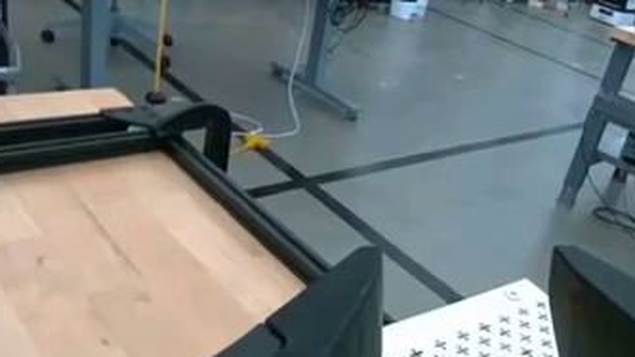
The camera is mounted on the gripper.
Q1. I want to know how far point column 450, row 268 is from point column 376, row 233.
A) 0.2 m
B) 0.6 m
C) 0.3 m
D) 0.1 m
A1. C) 0.3 m

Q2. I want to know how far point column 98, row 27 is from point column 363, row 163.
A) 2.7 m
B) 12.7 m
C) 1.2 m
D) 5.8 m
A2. C) 1.2 m

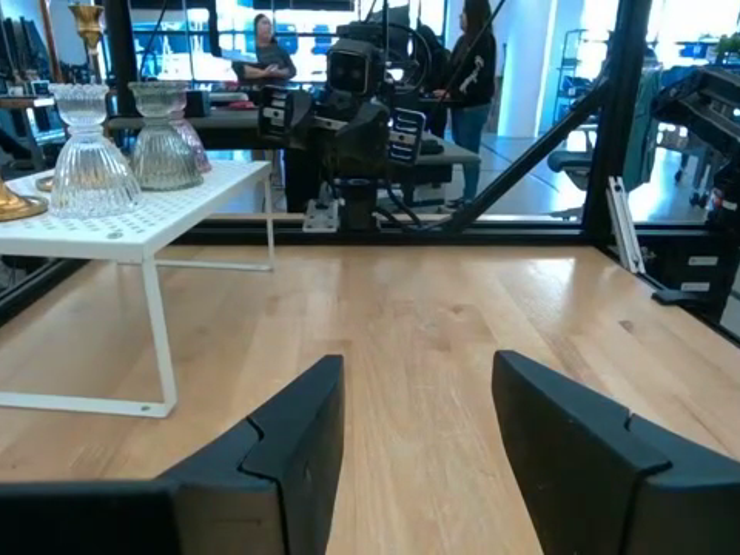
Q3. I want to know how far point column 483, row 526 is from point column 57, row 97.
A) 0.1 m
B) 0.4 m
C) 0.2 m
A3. B) 0.4 m

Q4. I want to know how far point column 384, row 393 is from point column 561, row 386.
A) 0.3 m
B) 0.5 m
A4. A) 0.3 m

